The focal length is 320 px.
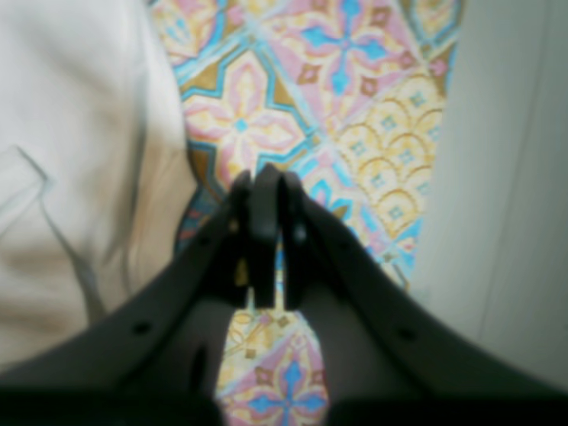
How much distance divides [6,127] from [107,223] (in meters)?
0.075

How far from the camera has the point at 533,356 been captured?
1.028ft

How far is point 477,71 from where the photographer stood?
247mm

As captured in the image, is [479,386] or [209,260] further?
[209,260]

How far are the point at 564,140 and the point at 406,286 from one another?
0.186 metres

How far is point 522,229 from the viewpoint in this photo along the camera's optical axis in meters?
0.284

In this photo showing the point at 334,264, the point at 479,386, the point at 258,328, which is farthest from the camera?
the point at 258,328

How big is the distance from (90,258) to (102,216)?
0.028 meters

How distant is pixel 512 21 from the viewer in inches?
9.80

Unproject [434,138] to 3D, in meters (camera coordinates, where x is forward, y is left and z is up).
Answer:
(0.247, -0.112, 0.056)

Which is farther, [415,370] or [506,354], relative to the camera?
[506,354]

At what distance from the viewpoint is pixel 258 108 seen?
0.687 ft

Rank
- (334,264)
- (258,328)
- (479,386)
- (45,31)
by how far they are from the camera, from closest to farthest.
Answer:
(479,386) → (334,264) → (45,31) → (258,328)

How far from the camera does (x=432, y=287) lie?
0.880 feet

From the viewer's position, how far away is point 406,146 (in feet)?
0.792

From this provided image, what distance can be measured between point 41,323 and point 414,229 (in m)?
0.266

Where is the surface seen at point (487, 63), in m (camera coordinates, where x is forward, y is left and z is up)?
(0.249, -0.153, 0.113)

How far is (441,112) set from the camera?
0.802 feet

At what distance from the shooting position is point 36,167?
183 millimetres

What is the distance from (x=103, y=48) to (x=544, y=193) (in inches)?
13.81

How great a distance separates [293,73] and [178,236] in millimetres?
130

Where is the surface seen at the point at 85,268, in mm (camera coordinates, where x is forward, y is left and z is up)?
(199, 125, -35)

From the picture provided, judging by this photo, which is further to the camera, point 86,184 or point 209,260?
point 86,184
